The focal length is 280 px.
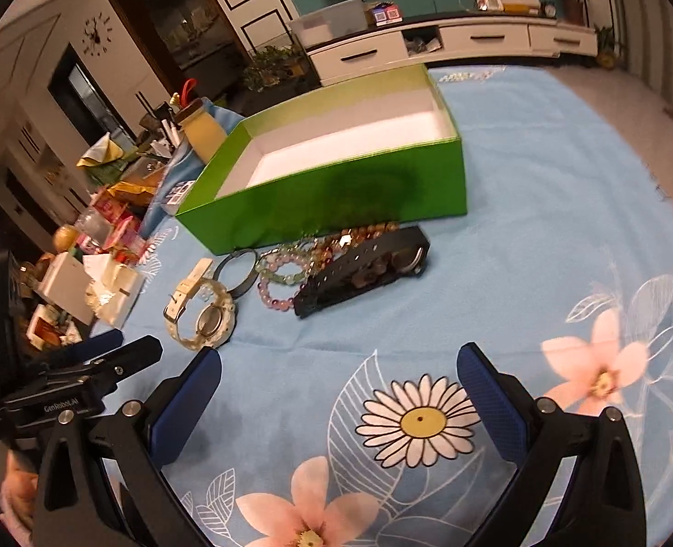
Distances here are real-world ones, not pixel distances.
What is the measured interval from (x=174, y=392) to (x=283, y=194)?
17.7 centimetres

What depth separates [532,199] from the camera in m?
0.193

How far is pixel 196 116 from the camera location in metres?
0.404

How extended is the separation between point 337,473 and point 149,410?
0.408 ft

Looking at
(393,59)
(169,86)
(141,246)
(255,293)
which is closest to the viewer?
(255,293)

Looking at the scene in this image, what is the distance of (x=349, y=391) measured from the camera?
0.170 meters

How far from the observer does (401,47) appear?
1.269 metres

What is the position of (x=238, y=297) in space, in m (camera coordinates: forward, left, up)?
(0.257, 0.093, -0.023)

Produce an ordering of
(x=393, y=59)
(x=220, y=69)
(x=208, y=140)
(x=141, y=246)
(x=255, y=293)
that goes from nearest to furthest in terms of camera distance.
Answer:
(x=255, y=293)
(x=141, y=246)
(x=208, y=140)
(x=393, y=59)
(x=220, y=69)

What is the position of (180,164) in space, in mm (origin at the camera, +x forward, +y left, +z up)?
(445, 295, 203)

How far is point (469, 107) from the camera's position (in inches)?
11.85

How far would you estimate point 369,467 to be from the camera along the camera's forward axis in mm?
137

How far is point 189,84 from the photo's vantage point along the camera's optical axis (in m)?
0.387

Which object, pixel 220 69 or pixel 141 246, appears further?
pixel 220 69

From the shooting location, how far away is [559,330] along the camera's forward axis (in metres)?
0.135

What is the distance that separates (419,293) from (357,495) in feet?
0.461

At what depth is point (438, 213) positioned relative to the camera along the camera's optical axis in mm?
215

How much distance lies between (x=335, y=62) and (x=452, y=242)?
1.782m

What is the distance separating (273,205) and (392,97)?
0.225 meters

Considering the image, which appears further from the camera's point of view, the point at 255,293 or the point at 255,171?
the point at 255,171

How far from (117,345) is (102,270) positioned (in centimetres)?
18.3

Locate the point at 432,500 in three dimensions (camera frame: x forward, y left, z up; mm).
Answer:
(113, -53, -127)

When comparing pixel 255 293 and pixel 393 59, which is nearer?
pixel 255 293
